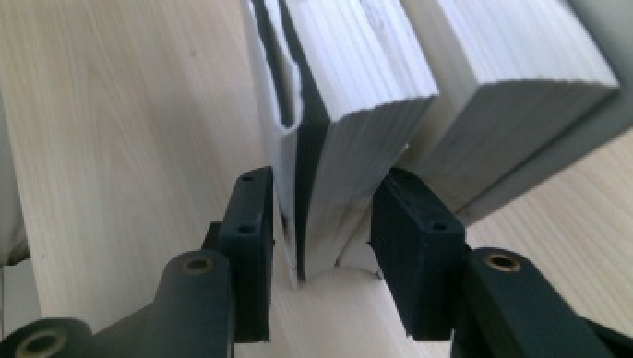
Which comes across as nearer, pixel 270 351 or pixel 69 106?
pixel 270 351

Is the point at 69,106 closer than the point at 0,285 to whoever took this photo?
Yes

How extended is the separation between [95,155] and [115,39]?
103mm

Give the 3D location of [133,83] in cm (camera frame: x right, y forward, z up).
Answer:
(-14.0, 29.7, 7.3)

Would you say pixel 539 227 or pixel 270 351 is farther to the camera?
pixel 539 227

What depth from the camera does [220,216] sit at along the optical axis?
10.35 inches

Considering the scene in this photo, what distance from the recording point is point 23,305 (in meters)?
0.304

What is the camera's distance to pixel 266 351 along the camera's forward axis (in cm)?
23.5

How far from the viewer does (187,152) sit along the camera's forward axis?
278mm

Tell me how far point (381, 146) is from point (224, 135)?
0.219 metres

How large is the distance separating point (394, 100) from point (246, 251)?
38 millimetres

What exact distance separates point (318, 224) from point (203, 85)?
0.697 ft

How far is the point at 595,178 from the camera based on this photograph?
0.278 m

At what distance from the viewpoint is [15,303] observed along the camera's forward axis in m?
0.304

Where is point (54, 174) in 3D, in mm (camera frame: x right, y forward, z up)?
(-184, 269, 3)

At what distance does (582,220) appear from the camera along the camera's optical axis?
0.876 feet

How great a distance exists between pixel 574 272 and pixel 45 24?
1.407 ft

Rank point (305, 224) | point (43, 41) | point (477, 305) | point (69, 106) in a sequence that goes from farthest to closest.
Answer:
1. point (43, 41)
2. point (69, 106)
3. point (305, 224)
4. point (477, 305)

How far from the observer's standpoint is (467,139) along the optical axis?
85mm

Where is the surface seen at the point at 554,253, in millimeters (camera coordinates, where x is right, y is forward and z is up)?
(148, 259, -47)

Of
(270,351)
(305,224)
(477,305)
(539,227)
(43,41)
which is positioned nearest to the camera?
(477,305)

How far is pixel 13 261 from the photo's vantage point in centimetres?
37.1

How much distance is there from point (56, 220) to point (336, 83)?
0.263m
